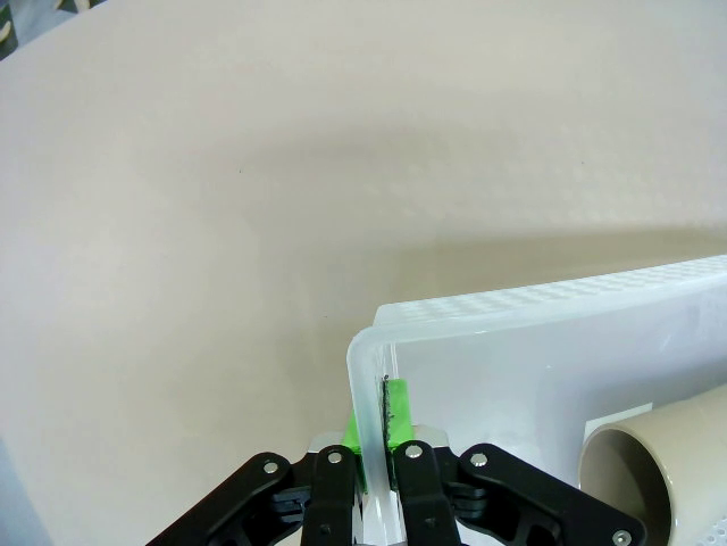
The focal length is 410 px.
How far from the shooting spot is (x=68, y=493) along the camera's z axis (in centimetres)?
27.3

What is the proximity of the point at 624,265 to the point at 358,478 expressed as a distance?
7.18 inches

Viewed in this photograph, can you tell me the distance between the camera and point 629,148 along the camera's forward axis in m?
0.182

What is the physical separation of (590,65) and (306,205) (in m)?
0.172

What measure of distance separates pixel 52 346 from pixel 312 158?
23.8 cm

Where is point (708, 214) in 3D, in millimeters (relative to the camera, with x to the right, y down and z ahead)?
(207, -38, 182)

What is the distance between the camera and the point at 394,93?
0.628ft

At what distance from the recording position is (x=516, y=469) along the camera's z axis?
8.8 centimetres

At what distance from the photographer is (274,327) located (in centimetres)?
21.9

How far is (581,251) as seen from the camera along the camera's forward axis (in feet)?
0.642

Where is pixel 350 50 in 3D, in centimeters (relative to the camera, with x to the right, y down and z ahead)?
(-0.6, -11.7, 18.9)

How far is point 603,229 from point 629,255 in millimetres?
23

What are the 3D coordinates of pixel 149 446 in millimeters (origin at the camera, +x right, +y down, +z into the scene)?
(-151, 118, 247)

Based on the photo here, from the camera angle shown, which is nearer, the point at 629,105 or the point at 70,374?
the point at 629,105

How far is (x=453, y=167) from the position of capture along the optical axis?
19.6 centimetres

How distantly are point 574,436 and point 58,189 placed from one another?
360 millimetres

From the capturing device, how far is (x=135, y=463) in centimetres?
25.2

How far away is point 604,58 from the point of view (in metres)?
0.175

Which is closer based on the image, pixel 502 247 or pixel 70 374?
pixel 502 247

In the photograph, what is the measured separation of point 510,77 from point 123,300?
10.13 inches

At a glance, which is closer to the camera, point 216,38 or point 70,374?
point 216,38
